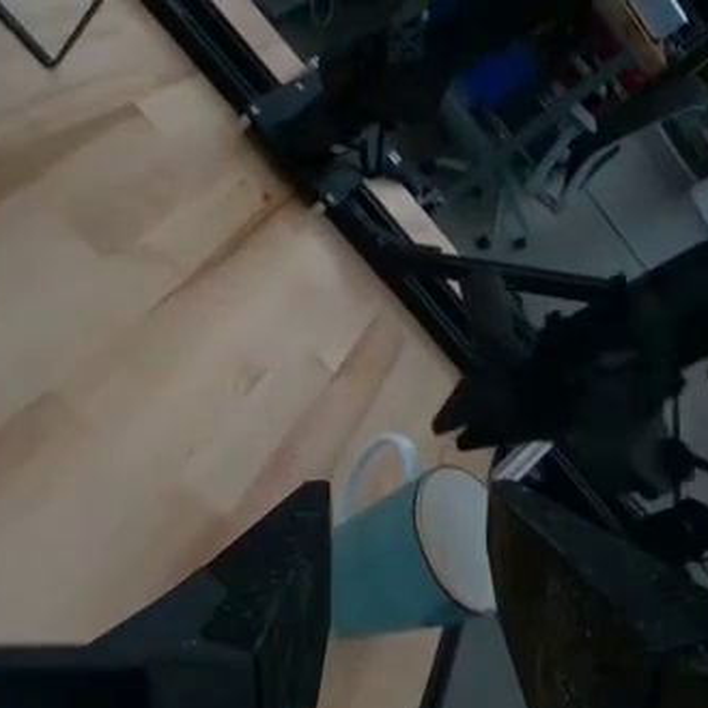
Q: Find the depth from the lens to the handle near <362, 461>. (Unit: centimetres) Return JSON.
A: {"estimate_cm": 54.8}
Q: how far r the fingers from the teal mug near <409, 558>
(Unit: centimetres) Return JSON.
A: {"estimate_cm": 30.9}
